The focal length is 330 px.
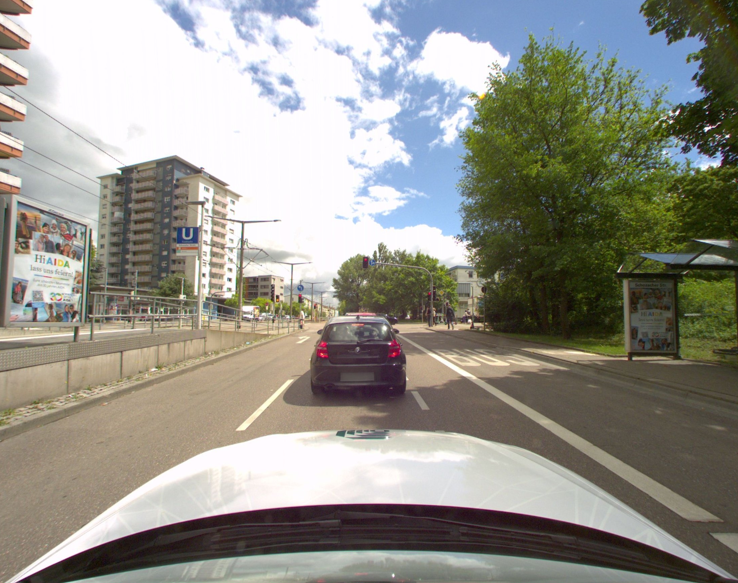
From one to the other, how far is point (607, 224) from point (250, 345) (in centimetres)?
1738

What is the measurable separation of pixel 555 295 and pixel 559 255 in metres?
8.80

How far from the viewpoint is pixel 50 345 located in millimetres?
5180

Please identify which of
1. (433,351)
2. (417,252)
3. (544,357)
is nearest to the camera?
(544,357)

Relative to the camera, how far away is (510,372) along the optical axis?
7753 millimetres

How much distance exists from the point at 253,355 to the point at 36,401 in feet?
21.4

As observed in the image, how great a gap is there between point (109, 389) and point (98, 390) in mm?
200

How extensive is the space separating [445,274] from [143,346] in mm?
53345

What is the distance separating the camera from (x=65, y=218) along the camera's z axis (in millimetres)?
5370

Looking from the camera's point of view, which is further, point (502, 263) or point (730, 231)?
point (730, 231)

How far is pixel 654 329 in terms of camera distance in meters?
9.24

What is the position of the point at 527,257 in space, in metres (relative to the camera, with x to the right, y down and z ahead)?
(6.94, -1.46, 14.65)

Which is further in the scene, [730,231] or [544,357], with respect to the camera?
[730,231]

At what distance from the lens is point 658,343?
9215 mm

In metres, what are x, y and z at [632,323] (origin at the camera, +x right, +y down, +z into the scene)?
(7.28, 0.89, 9.25)

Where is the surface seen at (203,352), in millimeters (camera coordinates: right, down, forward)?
(-5176, 1873, 9947)

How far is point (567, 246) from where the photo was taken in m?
13.3

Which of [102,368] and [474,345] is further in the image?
[474,345]

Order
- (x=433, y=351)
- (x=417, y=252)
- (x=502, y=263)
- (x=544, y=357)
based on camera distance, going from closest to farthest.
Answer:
(x=544, y=357), (x=433, y=351), (x=502, y=263), (x=417, y=252)

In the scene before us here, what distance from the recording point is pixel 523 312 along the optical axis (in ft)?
66.4

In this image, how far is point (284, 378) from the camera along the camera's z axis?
283 inches

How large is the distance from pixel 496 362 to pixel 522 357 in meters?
1.54

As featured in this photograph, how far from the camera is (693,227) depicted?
23.9 metres
